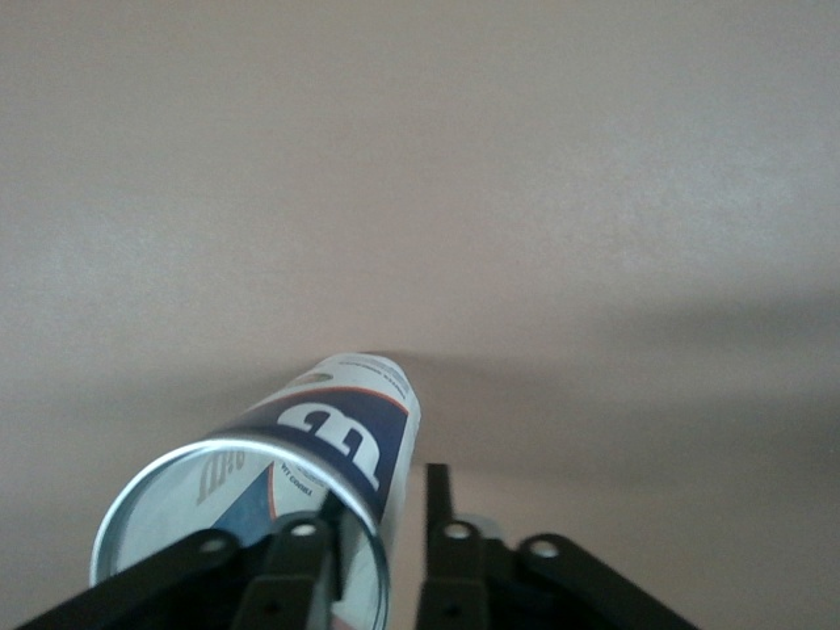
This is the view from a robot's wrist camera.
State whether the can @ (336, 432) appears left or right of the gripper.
Left.

